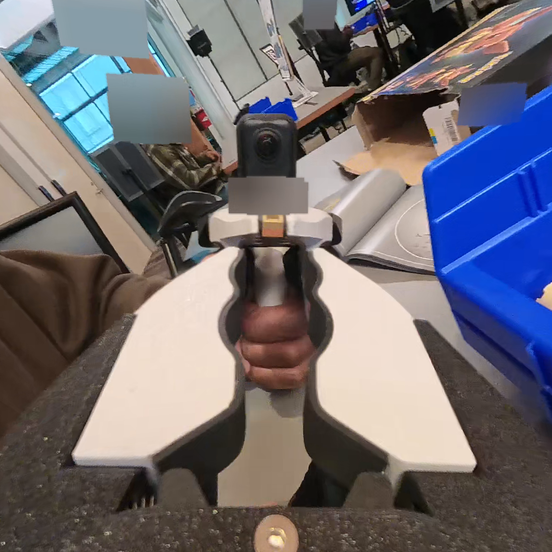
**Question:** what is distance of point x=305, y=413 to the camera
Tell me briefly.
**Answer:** Looks like 80 millimetres.

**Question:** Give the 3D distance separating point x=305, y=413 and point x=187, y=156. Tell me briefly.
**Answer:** Just about 2743 millimetres.

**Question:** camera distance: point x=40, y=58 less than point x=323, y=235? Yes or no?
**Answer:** No.

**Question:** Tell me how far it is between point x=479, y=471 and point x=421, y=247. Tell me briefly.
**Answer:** Straight line: 297 millimetres.

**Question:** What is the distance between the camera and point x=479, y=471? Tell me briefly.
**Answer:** Maybe 62 millimetres.

